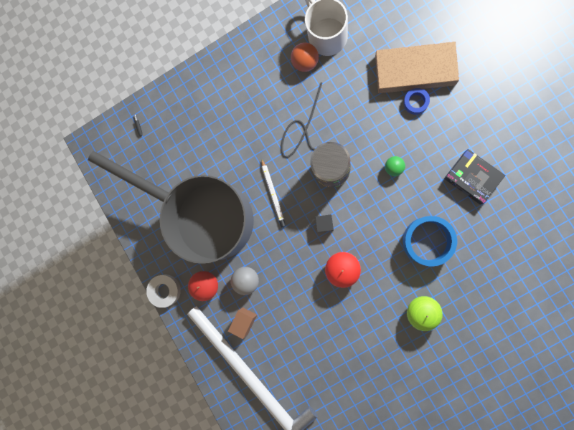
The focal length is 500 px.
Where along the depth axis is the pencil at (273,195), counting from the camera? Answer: Looks like 1.03 m.
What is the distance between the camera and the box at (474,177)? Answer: Roughly 0.96 m from the viewpoint.
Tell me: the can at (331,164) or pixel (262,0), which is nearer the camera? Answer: The can at (331,164), by the look of it.
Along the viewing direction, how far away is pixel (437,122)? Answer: It's roughly 1.00 m from the lens.
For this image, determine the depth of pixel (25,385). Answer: Around 2.01 m.
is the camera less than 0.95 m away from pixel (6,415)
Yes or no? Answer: No.
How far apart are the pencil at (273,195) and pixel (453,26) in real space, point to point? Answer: Close to 0.50 m.
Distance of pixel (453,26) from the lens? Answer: Approximately 1.01 m.
